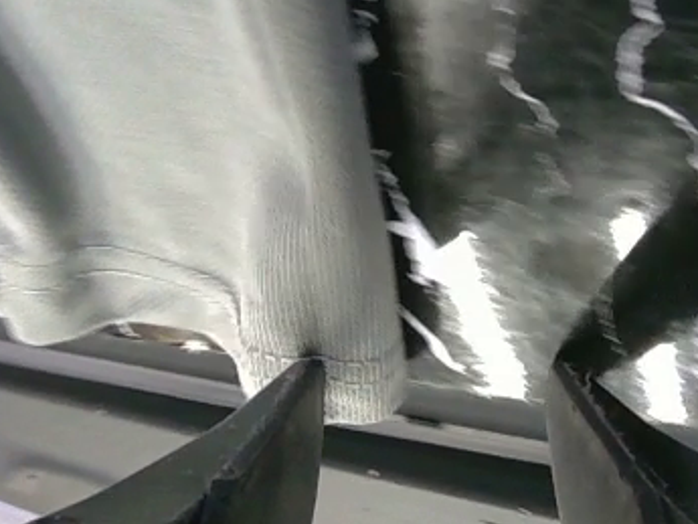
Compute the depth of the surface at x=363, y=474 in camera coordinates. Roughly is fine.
~217mm
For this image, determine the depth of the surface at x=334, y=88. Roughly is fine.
~118mm
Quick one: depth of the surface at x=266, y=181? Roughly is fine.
~138mm
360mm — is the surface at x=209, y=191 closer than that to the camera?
Yep
